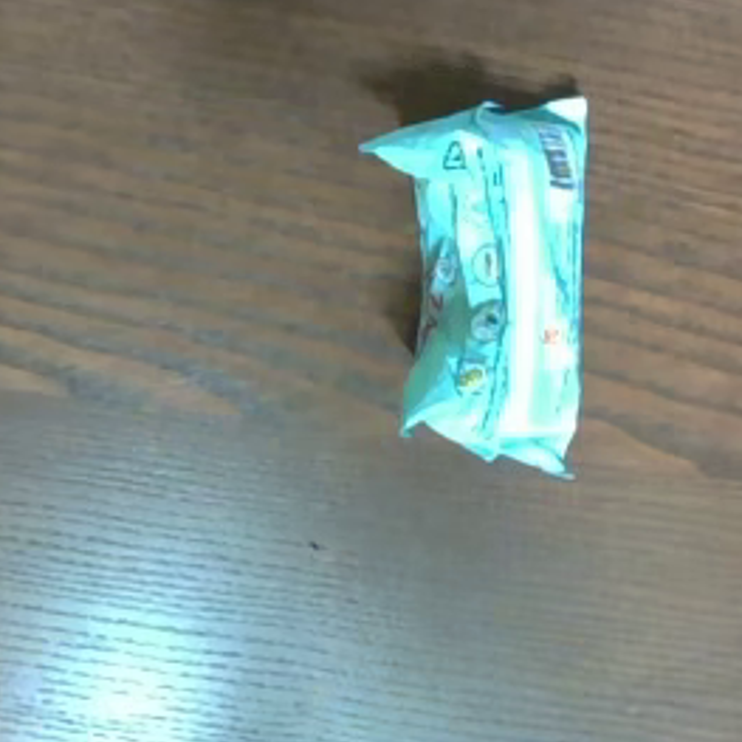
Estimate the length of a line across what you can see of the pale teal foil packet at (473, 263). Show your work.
True span ≈ 10.5 cm
Opposite edges: (473, 111), (473, 449)
Span in the image = 449 - 111 = 338 px
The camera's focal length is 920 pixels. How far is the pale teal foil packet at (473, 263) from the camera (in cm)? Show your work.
Depth = focal length × true span / span in the image = 920 × 10.5 / 338 = 28.6 cm
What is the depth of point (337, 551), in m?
0.315
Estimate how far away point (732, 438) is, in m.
0.324
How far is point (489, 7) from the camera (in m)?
0.328
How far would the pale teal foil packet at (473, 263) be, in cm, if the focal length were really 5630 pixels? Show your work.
Depth = focal length × true span / span in the image = 5630 × 10.5 / 338 = 174.9 cm
